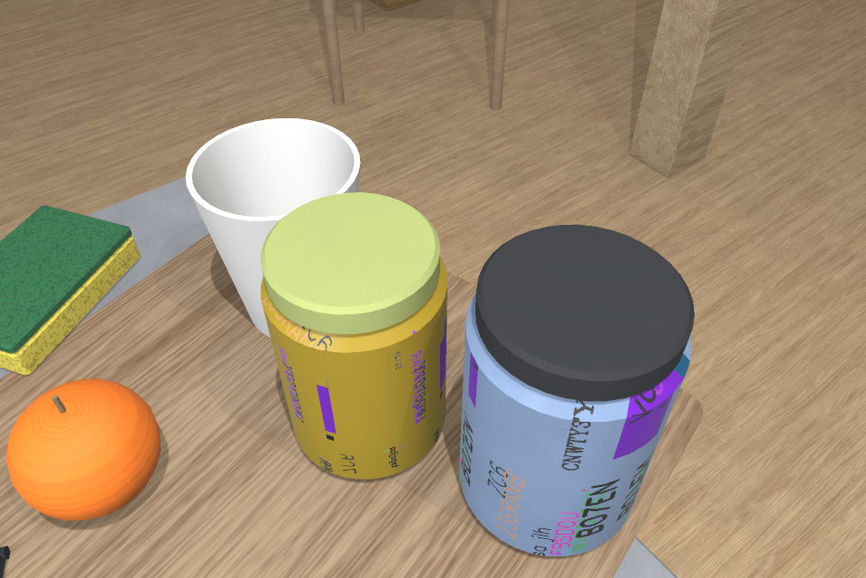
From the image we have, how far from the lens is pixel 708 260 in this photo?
4.470 feet

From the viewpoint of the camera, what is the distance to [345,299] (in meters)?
0.267

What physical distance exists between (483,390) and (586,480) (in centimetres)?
5.3

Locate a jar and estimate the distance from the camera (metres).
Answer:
(568, 384), 0.235 metres

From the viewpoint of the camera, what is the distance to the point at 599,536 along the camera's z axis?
31.0 centimetres

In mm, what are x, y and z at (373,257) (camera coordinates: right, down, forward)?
(-23, -12, 283)

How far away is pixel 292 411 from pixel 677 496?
2.753ft

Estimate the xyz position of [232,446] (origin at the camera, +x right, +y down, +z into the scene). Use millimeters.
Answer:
(-101, 79, 362)

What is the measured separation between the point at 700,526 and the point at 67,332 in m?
0.870

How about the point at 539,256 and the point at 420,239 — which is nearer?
the point at 539,256

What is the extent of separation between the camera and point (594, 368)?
0.233 meters

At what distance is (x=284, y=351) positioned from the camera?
0.292m

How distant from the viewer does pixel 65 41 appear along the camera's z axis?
1.979 m

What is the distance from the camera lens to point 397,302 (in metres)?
0.269

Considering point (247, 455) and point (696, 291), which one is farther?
point (696, 291)

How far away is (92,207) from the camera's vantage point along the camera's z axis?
1478 millimetres

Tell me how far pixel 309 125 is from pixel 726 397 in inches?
37.73

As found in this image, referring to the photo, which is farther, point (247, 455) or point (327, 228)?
point (247, 455)
